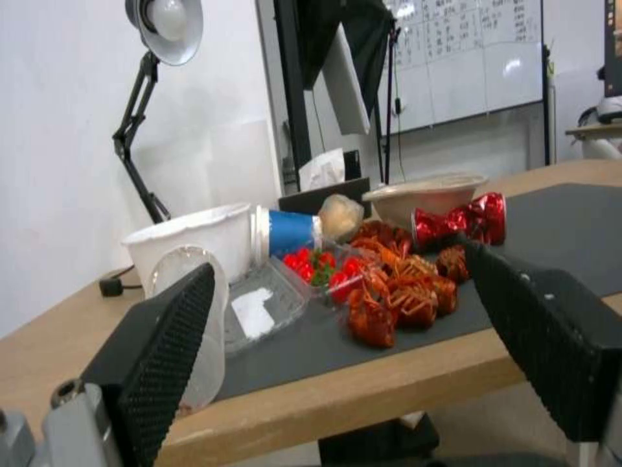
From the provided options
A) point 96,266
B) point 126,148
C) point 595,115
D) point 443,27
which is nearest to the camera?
point 126,148

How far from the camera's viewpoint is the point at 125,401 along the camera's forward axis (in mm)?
70

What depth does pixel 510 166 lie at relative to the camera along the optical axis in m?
3.116

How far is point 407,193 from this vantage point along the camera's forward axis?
504 millimetres

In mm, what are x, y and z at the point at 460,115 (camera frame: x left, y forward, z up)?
(-1278, 2679, 785)

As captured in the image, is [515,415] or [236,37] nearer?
[236,37]

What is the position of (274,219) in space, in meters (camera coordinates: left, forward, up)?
(0.063, 0.553, 0.025)

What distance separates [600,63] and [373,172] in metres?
2.039

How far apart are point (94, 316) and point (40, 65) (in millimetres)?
541

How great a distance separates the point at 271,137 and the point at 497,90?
8.521ft

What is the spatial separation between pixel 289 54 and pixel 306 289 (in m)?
0.756

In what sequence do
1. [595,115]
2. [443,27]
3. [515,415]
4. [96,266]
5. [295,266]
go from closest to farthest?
[295,266], [96,266], [515,415], [595,115], [443,27]

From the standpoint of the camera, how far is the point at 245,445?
0.793 ft

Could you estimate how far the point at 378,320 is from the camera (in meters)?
0.289

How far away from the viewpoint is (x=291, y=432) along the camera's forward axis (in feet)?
0.797

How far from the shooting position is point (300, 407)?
246 millimetres

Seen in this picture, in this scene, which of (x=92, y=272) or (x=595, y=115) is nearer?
(x=92, y=272)

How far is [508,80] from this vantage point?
2665 millimetres

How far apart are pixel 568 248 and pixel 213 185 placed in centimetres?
74.3

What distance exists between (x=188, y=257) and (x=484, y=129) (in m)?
3.349

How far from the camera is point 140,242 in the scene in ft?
1.605

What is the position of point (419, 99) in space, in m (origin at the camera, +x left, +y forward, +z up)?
(-0.915, 2.639, 0.874)

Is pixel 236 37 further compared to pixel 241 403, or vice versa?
pixel 236 37
